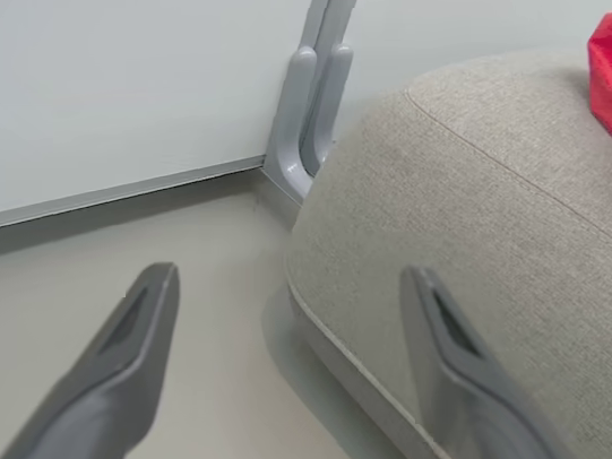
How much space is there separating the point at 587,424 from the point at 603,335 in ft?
0.192

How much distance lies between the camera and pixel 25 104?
0.498 metres

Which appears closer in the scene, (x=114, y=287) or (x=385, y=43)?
(x=114, y=287)

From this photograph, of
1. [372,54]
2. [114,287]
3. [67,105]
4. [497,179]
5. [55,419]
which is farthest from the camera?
[372,54]

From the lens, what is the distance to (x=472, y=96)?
0.436m

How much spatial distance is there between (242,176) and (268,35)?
10.18 inches

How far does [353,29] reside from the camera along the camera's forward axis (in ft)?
2.429

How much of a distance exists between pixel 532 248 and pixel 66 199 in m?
0.475

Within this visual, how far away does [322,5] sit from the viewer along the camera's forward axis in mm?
678

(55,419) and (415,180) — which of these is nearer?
(55,419)

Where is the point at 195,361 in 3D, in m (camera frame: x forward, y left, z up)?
(0.574, 0.117, -0.140)

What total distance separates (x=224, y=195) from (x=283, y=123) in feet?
0.461

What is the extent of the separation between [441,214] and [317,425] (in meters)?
0.278

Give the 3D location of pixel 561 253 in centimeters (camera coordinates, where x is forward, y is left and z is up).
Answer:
(35.8, -16.2, -1.6)

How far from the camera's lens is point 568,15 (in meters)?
1.122

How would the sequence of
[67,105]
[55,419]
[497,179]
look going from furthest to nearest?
[67,105] → [497,179] → [55,419]

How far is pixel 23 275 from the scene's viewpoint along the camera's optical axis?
591mm

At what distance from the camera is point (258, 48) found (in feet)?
2.130

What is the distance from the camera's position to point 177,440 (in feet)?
1.643

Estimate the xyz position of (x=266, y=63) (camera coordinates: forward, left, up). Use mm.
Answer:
(673, 47, 200)

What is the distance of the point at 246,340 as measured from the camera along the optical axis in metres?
0.615

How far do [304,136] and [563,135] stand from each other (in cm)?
44.3

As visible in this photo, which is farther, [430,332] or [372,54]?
[372,54]
